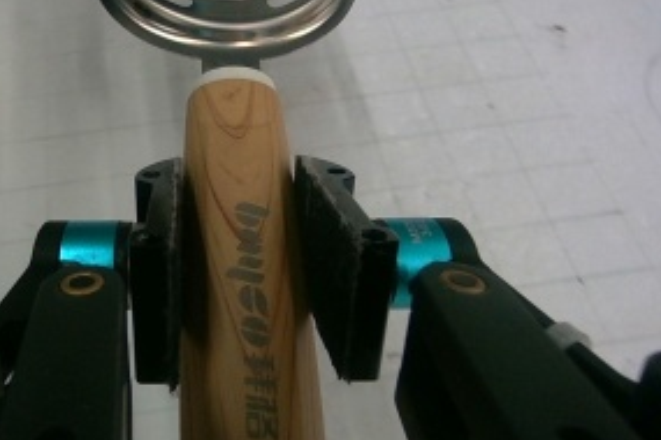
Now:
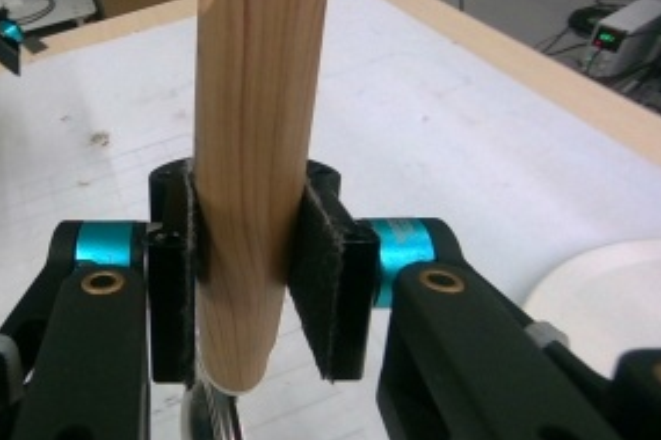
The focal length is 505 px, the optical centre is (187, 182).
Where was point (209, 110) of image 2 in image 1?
moved
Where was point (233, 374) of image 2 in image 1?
moved
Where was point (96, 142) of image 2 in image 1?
out of view
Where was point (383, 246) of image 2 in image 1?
on the gripper
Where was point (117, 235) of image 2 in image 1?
on the gripper
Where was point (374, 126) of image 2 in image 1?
out of view
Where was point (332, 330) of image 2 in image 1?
on the gripper
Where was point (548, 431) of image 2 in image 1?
on the gripper
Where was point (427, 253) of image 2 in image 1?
on the gripper
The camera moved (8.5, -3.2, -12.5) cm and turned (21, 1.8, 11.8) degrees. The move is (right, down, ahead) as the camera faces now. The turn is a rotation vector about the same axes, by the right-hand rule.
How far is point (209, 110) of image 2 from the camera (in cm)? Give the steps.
In image 1: it moved, so can't triangulate
Depth ≈ 8.5 cm
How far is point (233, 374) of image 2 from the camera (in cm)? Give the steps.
In image 1: it moved, so can't triangulate
Depth ≈ 11.6 cm
